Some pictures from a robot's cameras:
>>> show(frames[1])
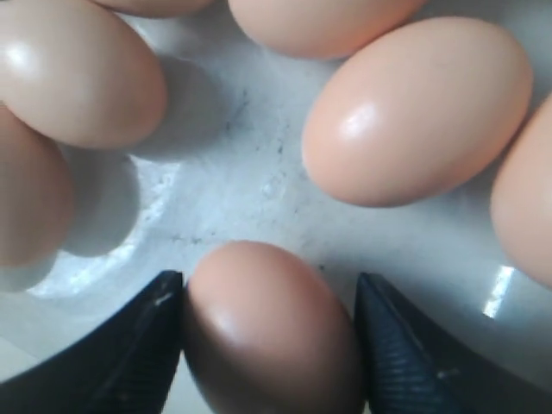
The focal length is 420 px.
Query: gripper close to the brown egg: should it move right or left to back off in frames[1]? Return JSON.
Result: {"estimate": "left"}
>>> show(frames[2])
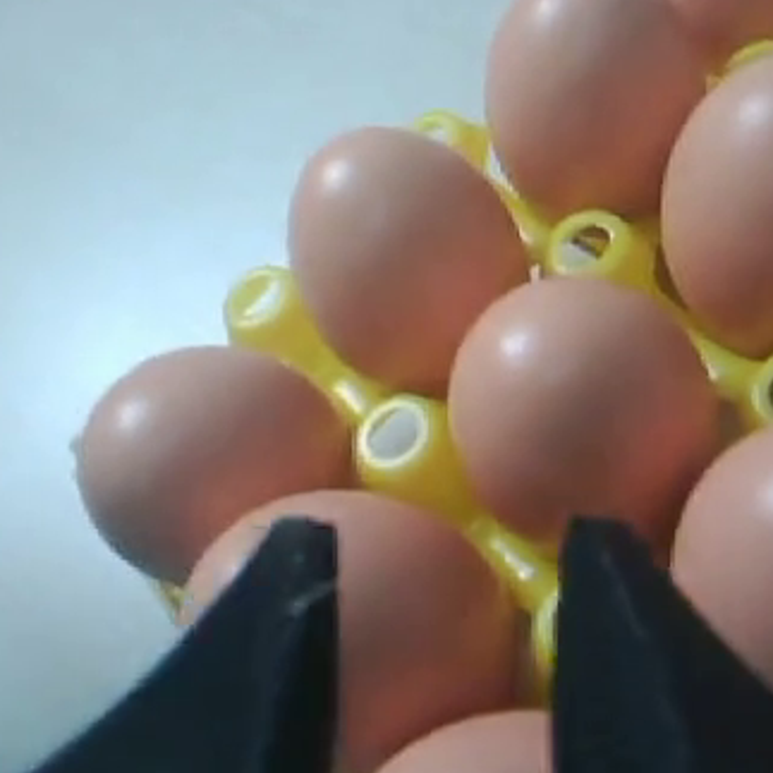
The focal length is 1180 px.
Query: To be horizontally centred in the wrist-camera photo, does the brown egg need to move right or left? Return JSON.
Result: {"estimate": "left"}
